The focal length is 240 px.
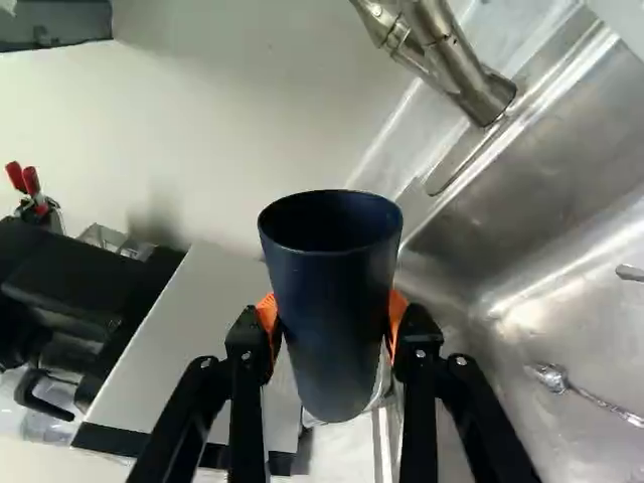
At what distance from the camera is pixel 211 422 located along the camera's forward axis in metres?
0.118

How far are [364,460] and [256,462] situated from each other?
0.918 ft

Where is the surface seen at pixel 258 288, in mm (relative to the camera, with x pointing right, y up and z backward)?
(-160, -81, -528)

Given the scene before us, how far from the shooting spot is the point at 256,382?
0.110 metres

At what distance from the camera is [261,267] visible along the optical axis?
565 mm

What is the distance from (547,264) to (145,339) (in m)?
0.624

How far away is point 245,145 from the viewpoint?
454mm

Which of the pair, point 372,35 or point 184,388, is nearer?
point 184,388

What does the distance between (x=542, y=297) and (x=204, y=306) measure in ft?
1.841

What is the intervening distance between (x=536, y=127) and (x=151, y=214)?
73.6cm

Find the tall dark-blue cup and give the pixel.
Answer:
(337, 337)

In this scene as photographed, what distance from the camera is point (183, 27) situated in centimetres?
33.7

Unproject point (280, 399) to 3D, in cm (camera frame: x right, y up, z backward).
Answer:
(-8.8, -25.7, -41.7)

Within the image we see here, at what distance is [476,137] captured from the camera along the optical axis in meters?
0.310

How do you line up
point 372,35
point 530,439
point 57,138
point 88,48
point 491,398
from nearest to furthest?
point 491,398 < point 372,35 < point 530,439 < point 88,48 < point 57,138

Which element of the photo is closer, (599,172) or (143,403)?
(599,172)

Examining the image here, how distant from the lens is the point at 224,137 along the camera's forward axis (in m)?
0.445

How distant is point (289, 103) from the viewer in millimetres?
400
